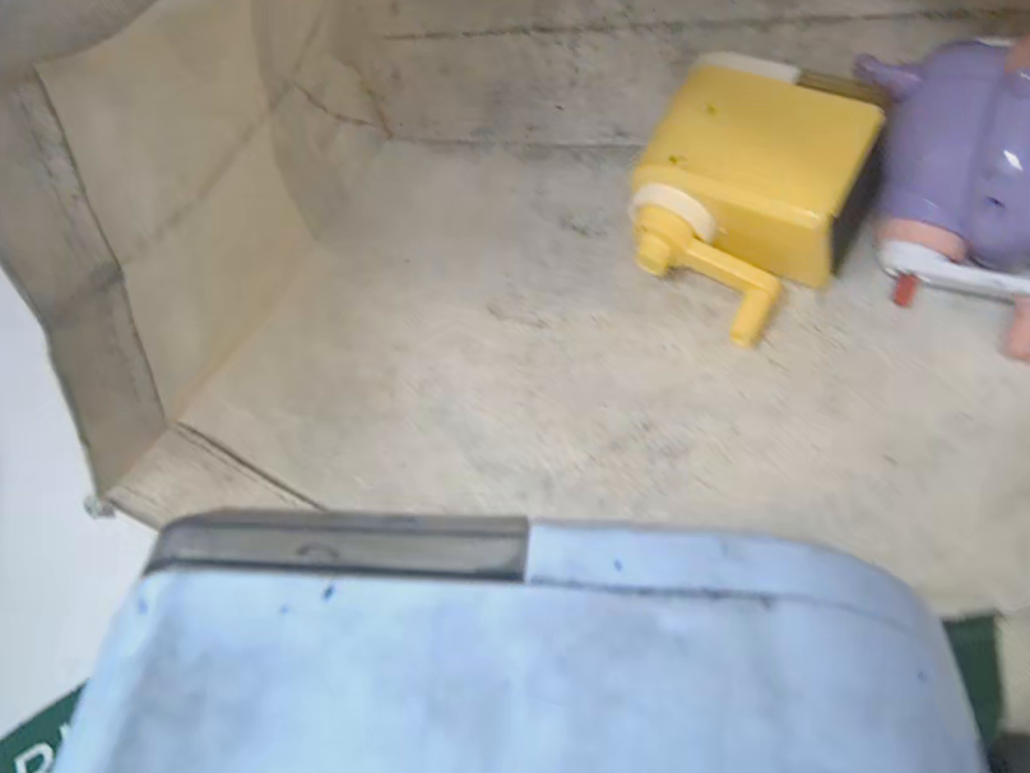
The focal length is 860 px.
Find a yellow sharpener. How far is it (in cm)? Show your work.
Position in the image: (754, 180)
Edge pixels: (655, 134), (847, 244)
Span in pixels = √((847 − 655)² + (244 − 134)²) = 221 px
Actual span ≈ 7.9 cm
Distance = focal length × actual span ÷ span in pixels = 860 × 7.9 ÷ 221 = 30.7 cm
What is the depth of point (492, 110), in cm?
40.4
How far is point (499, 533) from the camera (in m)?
0.08
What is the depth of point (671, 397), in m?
0.30
